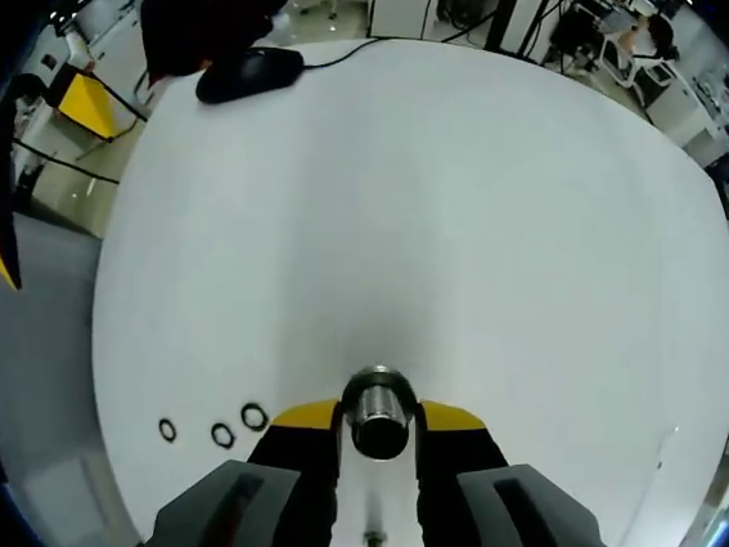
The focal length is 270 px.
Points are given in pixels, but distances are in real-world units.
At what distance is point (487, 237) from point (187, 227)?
0.207 meters

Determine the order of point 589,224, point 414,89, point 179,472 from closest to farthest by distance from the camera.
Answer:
1. point 179,472
2. point 589,224
3. point 414,89

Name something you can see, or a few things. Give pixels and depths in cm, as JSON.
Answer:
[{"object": "large bolt", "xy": [378, 409], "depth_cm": 8.5}]

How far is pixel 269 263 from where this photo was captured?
15.8 centimetres

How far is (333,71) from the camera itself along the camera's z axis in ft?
0.652

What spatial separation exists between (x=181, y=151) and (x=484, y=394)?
0.298 metres

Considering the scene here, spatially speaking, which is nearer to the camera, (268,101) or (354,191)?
(354,191)

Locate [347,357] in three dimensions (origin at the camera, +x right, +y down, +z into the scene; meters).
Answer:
(-0.009, 0.046, 0.144)

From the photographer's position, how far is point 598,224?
0.160m

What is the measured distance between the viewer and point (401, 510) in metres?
0.119

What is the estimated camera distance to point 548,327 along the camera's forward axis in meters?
0.144

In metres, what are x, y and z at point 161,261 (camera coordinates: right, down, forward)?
(-0.151, -0.010, 0.162)

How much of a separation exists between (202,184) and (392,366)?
0.186m

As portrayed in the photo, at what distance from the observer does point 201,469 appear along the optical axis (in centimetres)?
12.6

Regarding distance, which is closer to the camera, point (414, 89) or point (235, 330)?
point (235, 330)

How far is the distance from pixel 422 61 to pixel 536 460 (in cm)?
34.4

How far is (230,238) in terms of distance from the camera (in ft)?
0.534

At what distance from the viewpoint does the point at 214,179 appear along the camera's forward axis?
17.5 cm
